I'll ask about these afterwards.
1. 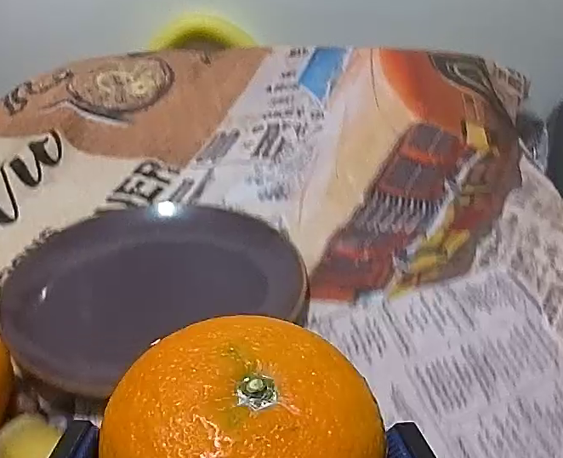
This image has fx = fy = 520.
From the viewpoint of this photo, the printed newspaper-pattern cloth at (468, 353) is 11 inches away.
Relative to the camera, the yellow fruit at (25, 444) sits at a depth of 8 inches.
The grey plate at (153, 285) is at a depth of 13 inches.
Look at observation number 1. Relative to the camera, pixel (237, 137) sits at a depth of 20 inches.
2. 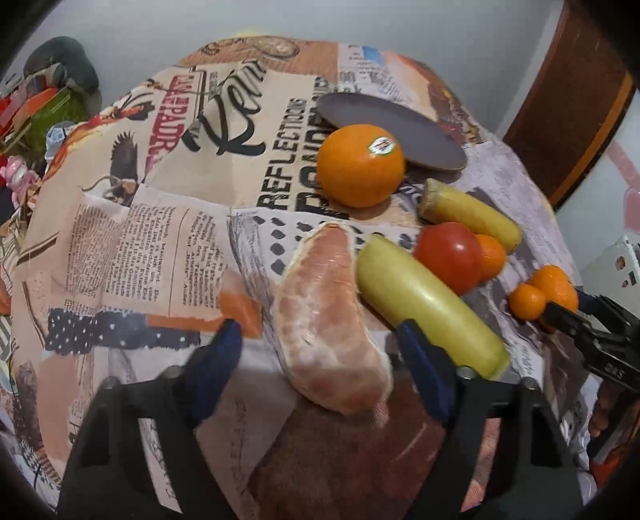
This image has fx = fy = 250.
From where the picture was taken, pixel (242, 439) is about 4 inches away.
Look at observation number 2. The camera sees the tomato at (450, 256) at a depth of 5 inches.
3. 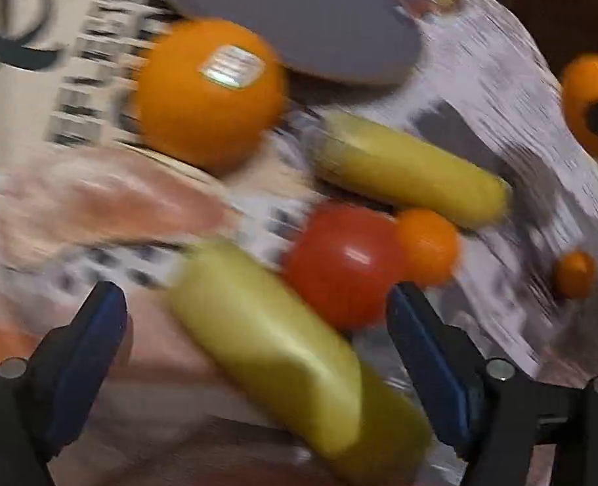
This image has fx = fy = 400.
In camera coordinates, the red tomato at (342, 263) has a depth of 5 inches.
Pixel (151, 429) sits 5 inches from the camera.
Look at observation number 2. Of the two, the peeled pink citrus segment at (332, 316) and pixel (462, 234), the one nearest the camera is the peeled pink citrus segment at (332, 316).
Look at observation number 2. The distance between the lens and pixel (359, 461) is 3 inches.
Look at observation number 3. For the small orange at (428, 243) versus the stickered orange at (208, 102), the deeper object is the small orange.
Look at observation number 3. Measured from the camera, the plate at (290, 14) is 10 inches away.
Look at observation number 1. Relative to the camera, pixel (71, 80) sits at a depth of 23 inches.
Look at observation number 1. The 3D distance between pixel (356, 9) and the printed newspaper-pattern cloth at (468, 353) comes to 47 inches.
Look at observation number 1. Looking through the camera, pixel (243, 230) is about 15 inches away.
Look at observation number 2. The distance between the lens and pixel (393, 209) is 8 inches.
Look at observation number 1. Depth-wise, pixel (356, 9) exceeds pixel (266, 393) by 47 inches.
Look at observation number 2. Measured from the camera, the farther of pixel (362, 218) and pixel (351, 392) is pixel (362, 218).
